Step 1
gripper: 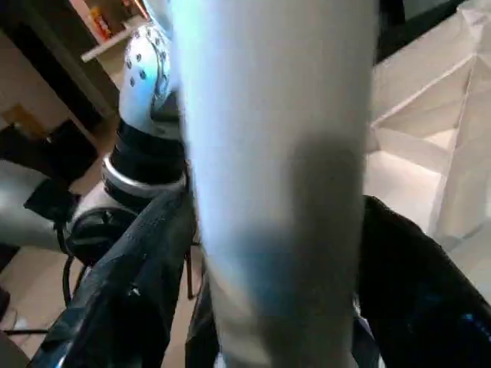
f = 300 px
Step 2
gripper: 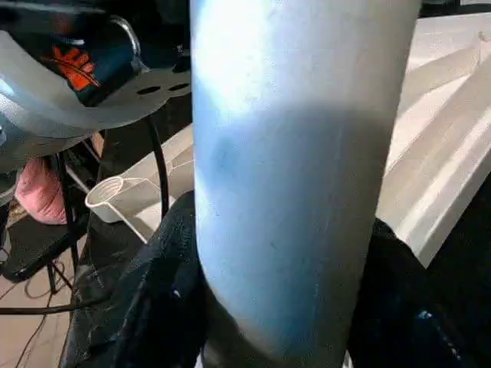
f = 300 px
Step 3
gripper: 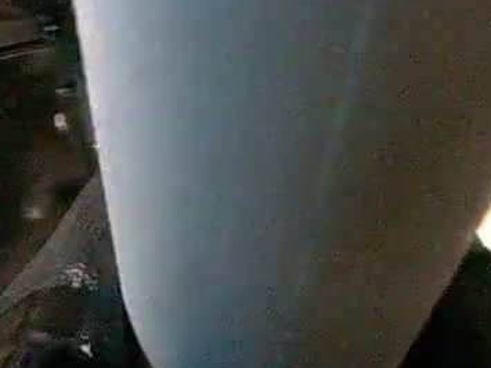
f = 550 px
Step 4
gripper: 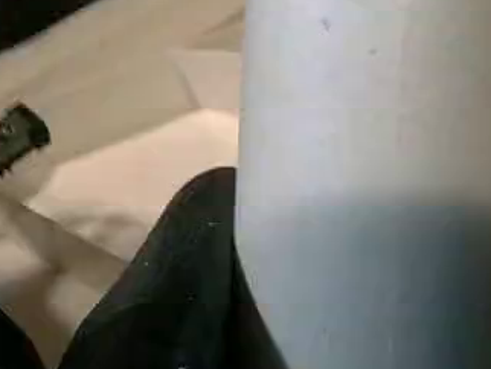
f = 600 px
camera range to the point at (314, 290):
73 millimeters
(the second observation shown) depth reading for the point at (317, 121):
56 millimeters
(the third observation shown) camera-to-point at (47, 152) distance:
234 millimeters
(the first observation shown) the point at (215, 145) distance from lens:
63 millimeters
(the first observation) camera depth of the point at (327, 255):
69 millimeters
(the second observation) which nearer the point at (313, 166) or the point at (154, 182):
The point at (313, 166)
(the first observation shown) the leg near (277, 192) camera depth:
62 millimeters
